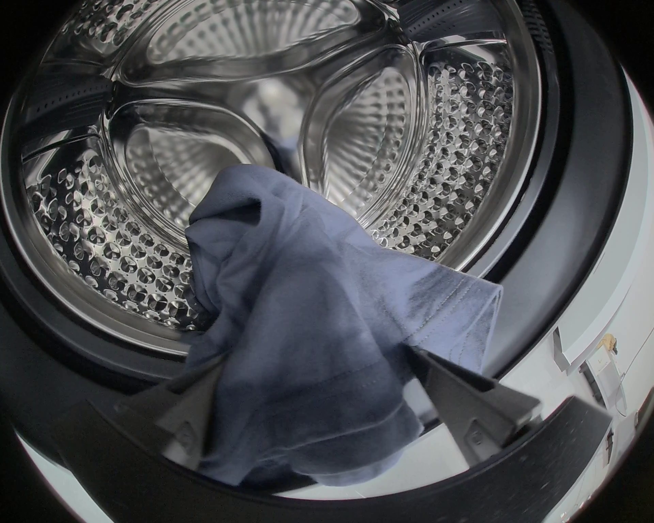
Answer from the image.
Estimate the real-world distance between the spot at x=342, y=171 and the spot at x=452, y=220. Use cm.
18.4

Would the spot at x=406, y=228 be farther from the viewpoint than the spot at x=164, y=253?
yep

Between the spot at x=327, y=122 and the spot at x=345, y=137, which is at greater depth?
spot at x=345, y=137

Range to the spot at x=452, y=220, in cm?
21.2

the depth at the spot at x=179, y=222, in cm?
21.3

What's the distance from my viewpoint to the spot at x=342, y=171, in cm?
26.6

